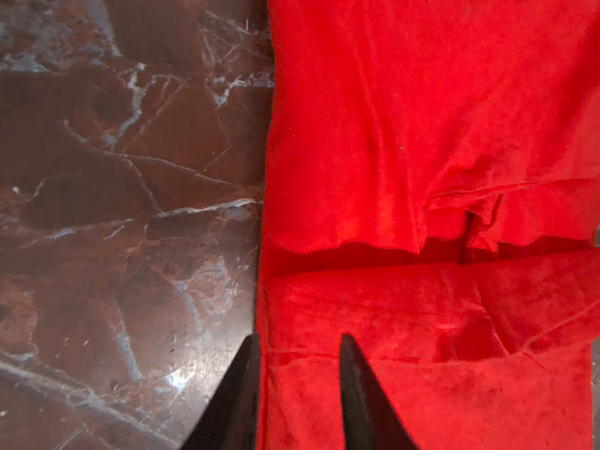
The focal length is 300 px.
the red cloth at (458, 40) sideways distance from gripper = 8.8 cm to the right
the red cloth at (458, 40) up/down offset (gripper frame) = 7.9 cm up
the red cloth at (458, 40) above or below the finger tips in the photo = above
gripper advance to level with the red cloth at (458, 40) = 11.2 cm
